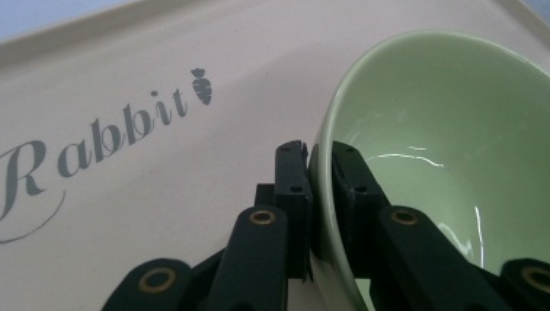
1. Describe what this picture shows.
A black gripper has its jaws around the rim of a glossy light green bowl, above a beige tray printed with the word "Rabbit" and a small carrot.
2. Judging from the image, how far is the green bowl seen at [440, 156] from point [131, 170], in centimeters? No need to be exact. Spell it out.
Thirteen centimetres.
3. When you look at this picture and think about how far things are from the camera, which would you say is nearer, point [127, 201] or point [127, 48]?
Point [127, 201].
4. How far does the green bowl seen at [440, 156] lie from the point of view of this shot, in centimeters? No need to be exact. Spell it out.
Fourteen centimetres.
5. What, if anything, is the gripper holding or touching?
The gripper has its jaws on either side of the rim of a light green bowl.
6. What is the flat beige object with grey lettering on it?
A tray
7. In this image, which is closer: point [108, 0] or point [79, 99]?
Point [79, 99].
